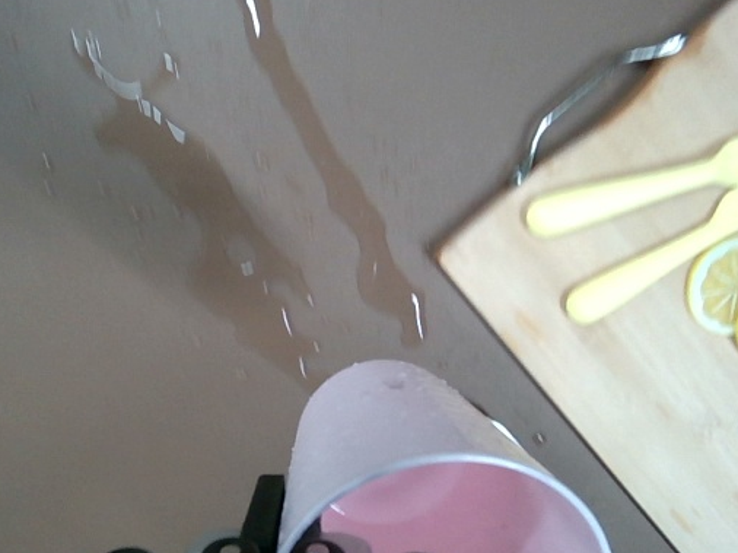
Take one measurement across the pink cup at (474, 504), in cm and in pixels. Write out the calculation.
Real size ≈ 6.7 cm
Endpoints: (284, 510), (580, 502)
Size in the image = √((580 − 284)² + (510 − 502)²) = 296 px
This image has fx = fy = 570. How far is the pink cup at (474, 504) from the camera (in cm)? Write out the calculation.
Depth = focal length × real size / size in the image = 570 × 6.7 / 296 = 12.9 cm
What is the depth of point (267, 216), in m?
0.33
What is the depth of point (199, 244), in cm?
33.4
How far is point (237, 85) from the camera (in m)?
0.31
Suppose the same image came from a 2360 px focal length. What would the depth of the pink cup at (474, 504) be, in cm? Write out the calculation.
Depth = focal length × real size / size in the image = 2360 × 6.7 / 296 = 53.4 cm
